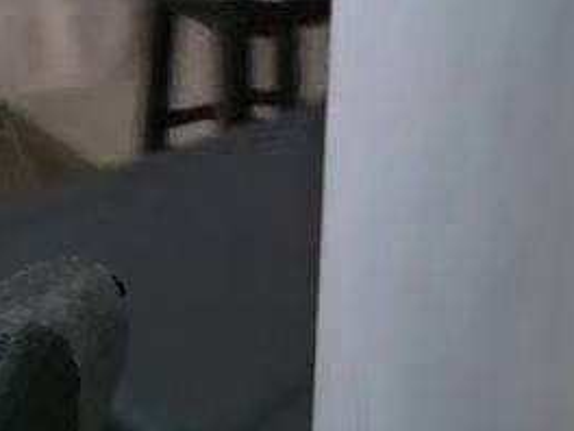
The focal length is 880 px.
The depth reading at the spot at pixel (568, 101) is 5 cm.
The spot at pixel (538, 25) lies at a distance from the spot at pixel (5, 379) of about 5 cm.
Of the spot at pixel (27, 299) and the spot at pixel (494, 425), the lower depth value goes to the spot at pixel (494, 425).
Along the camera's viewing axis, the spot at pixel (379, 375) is 6 cm out.
